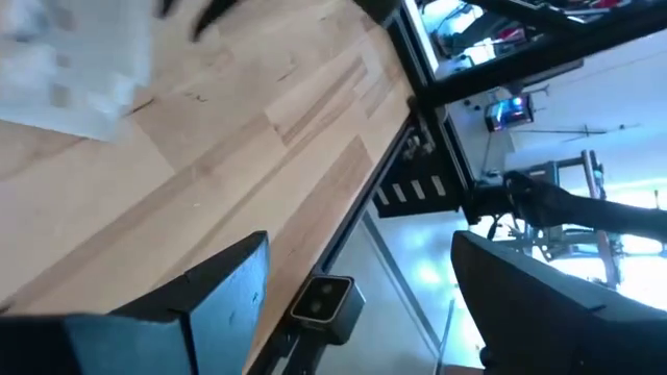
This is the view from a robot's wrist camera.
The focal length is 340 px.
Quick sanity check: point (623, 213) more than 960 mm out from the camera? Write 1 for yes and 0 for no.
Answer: 0
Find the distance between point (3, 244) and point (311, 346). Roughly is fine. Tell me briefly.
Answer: roughly 188 mm
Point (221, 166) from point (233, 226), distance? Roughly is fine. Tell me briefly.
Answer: It comes to 47 mm.
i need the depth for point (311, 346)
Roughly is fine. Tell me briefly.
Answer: The camera is 249 mm from point (311, 346).
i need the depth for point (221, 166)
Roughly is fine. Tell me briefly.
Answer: Estimated at 254 mm.
